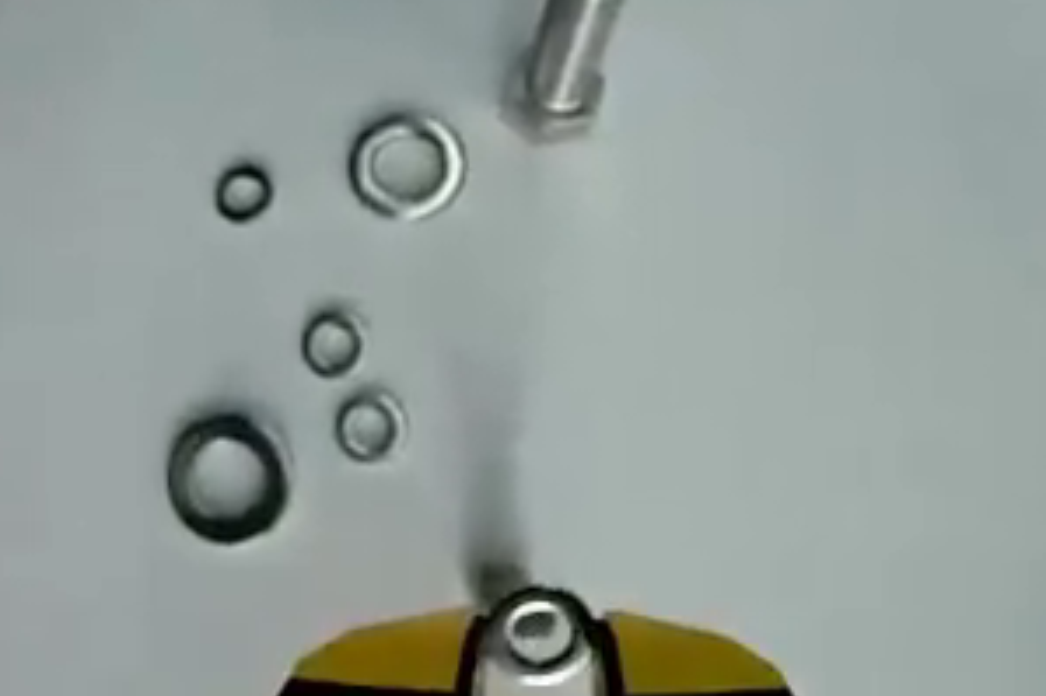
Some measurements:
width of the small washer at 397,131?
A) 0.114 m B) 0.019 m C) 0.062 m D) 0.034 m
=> D)
